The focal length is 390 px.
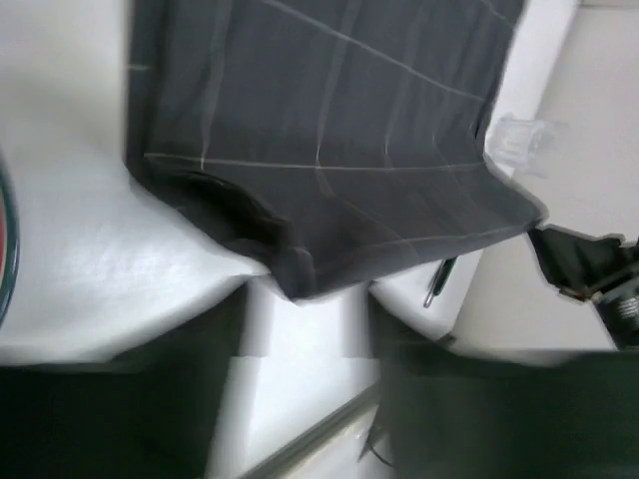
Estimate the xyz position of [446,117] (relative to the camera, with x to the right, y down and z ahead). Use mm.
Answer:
(140, -138, 430)

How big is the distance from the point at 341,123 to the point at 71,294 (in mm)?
202

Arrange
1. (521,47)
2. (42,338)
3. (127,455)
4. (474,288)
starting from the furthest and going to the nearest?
(474,288) > (521,47) > (42,338) > (127,455)

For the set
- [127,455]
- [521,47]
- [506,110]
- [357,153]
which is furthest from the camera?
[506,110]

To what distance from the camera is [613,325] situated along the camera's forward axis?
1.471 feet

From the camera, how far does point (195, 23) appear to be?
183 mm

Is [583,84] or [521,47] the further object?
[583,84]

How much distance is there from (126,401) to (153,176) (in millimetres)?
154

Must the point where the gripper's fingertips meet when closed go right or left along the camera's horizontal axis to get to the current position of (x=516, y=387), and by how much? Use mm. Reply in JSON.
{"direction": "right", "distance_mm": 28}

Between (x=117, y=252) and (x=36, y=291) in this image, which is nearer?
(x=36, y=291)

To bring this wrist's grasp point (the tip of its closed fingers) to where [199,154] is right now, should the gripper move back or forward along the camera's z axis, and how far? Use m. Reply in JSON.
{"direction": "forward", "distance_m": 0.059}

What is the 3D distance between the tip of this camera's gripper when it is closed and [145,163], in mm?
106

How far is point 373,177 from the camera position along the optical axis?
0.32 metres

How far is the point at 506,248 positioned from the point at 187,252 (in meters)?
0.79

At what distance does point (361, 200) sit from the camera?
28.6cm

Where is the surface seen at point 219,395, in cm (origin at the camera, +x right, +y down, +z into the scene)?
(-3.0, 4.6, 11.8)

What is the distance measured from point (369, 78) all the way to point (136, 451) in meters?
0.28

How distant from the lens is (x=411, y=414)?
78mm

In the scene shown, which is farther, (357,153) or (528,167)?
(528,167)

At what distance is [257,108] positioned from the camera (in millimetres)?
225

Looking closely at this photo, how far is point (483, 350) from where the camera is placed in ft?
2.94

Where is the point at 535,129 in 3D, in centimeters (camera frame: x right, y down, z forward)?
(40.1, -21.1, 72.2)

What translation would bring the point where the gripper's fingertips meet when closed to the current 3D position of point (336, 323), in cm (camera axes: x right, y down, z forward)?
(2.5, 7.0, 27.3)

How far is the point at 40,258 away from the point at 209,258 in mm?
93

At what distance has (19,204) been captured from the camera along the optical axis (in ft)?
0.52

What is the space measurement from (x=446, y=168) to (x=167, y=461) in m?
0.41

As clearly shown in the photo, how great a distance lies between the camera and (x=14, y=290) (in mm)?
168
